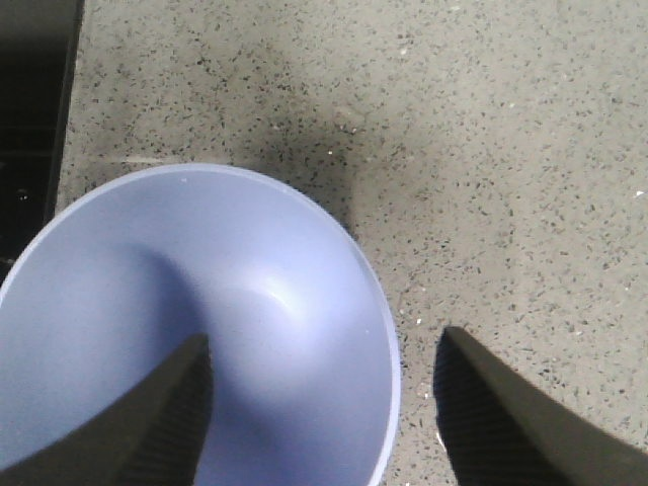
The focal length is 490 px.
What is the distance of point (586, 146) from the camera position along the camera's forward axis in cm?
24.8

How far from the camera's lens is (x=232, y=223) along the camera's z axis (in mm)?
221

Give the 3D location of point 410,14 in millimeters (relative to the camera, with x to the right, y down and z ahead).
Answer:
(45, -118, 270)

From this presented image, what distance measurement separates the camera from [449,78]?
26.0cm

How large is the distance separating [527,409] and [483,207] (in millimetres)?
177

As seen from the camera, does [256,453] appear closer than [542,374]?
Yes

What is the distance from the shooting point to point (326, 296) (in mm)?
220

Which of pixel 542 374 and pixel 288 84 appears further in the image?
pixel 288 84

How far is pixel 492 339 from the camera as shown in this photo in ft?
0.767

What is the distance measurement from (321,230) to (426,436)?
0.113 meters

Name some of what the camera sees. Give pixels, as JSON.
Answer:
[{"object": "light blue bowl", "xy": [183, 335]}]

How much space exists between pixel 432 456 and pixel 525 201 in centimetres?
12.8

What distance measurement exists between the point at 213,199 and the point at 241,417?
9.8 centimetres

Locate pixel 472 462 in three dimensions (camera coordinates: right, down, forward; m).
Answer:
(0.027, 0.043, 0.094)

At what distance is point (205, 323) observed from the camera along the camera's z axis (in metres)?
0.235

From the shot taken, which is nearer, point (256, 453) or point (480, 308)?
point (256, 453)

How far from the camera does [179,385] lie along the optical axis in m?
0.089

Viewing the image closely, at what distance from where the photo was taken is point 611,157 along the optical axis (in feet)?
0.808
